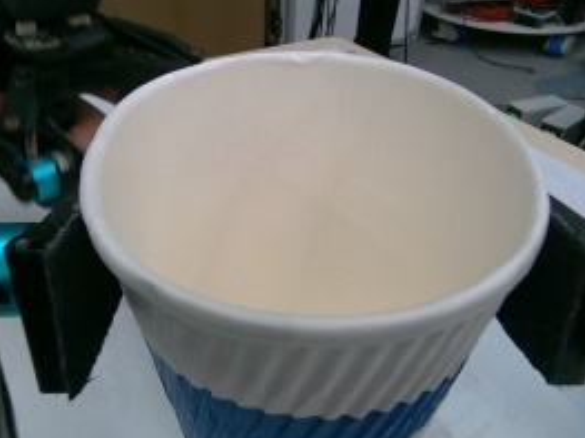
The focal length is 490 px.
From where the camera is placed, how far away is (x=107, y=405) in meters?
0.233

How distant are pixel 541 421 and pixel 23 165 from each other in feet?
0.845

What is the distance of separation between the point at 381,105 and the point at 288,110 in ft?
0.069

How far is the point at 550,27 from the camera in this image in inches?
101.29

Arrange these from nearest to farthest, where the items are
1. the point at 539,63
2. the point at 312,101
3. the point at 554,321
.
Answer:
the point at 554,321 → the point at 312,101 → the point at 539,63

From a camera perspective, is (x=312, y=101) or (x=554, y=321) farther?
(x=312, y=101)

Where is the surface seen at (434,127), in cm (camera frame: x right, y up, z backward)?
(2.9, 1.9, -10.1)

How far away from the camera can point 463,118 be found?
0.315ft

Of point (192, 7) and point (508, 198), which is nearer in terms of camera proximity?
point (508, 198)

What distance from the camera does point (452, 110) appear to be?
9.8cm

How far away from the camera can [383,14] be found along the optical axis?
4.514 feet

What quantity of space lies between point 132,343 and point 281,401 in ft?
0.712

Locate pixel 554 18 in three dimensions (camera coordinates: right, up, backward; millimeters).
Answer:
(1392, 1070, -2664)

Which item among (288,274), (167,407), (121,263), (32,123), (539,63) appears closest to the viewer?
(121,263)

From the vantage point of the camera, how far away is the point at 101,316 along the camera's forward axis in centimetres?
9.1

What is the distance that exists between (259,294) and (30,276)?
0.233 ft

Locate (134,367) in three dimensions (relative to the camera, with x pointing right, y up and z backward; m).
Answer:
(-0.084, -0.079, -0.251)

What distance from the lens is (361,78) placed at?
0.106 meters

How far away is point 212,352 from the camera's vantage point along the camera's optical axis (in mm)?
64

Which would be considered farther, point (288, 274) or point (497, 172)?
point (288, 274)

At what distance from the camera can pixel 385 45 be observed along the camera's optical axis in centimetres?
143.4

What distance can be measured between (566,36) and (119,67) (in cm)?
293.5

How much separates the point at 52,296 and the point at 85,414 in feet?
0.614
